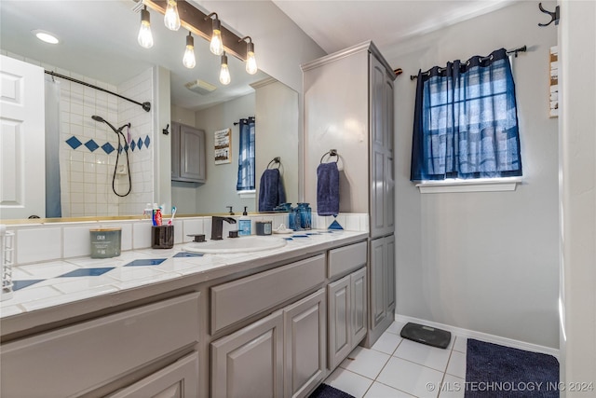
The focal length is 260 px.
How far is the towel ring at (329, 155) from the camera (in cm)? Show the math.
Endpoints: (320, 159), (339, 159)
Real span ~ 15.0 cm
Span in pixels = 339 - 320 = 19 px
Distance from the camera = focal length * real span / span in pixels = 260 * 15.0 / 19 = 205.3 cm
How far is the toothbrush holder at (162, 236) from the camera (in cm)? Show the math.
Endpoints: (162, 224), (162, 249)
Real span ~ 10.8 cm
Span in pixels = 249 - 224 = 25 px
Distance from the camera = focal length * real span / span in pixels = 260 * 10.8 / 25 = 112.3 cm
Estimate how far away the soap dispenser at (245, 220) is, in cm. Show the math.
Endpoints: (244, 206), (245, 235)
Real span ~ 18.3 cm
Span in pixels = sqrt((245 - 244)**2 + (235 - 206)**2) = 29 px
Distance from the camera = focal length * real span / span in pixels = 260 * 18.3 / 29 = 164.1 cm
